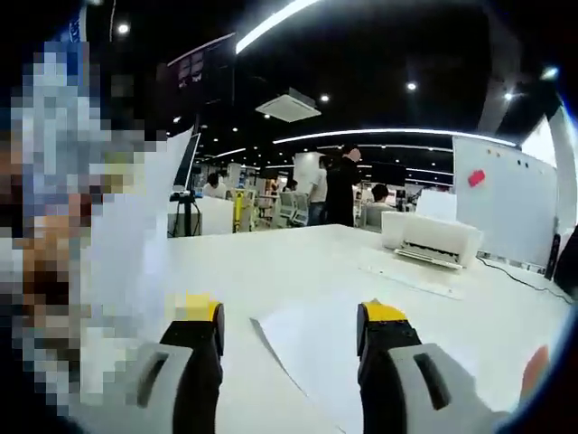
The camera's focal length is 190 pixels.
**The white worktop at 298,262 is how far from the camera (centimetres)? Roughly is fine.**
48 centimeters.

**Is pixel 345,238 or pixel 280,369 the nearer one?**
Pixel 280,369.

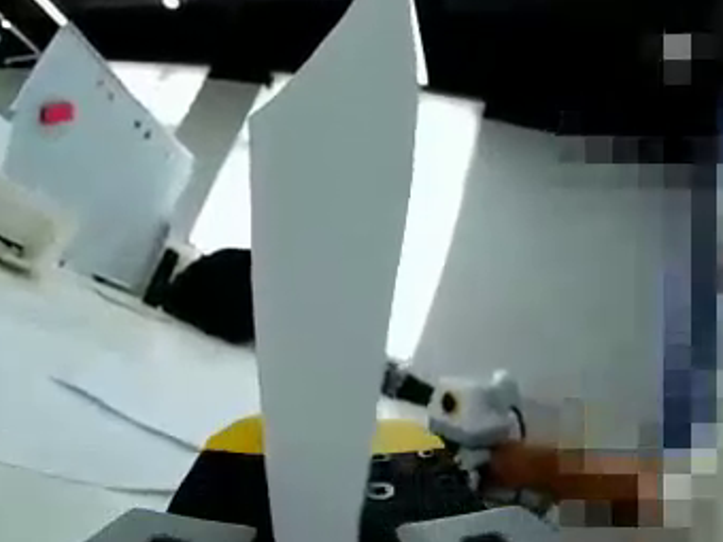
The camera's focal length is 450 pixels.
**Pixel 26,390 is how far from the camera (centimetres)? Roughly is fine.**
24 centimeters.

**Is pixel 409,305 or the whiteboard at 105,166 the nearer one?**
The whiteboard at 105,166.

